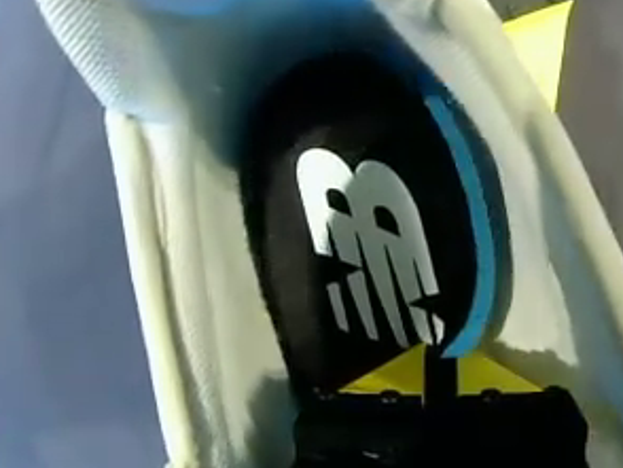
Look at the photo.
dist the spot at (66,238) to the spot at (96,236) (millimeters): 23
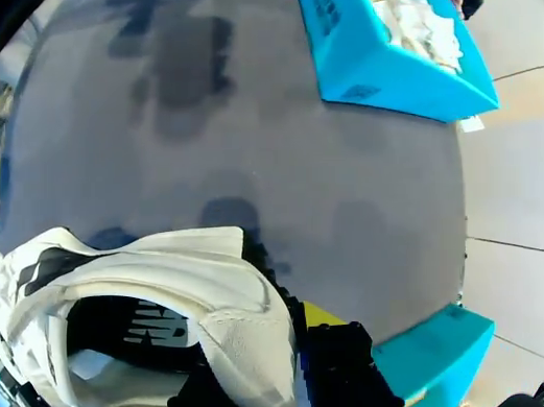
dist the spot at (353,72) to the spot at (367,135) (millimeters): 112
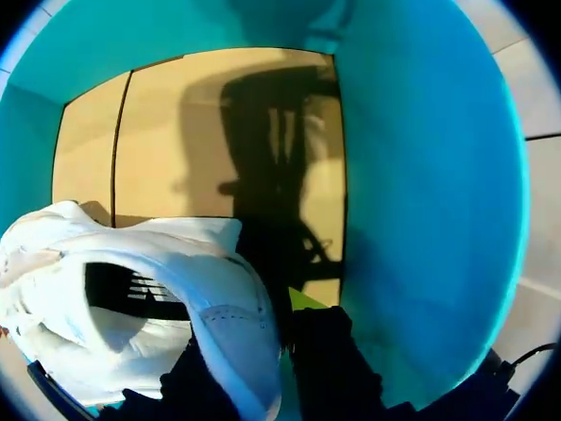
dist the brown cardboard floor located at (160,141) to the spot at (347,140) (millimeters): 158
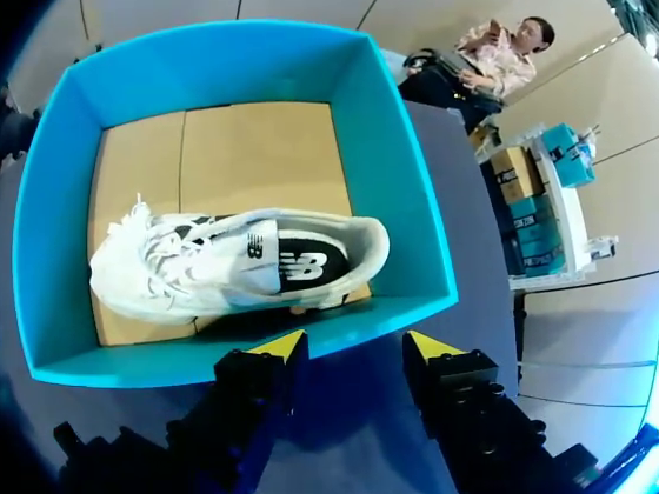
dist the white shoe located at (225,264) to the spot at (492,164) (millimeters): 1407
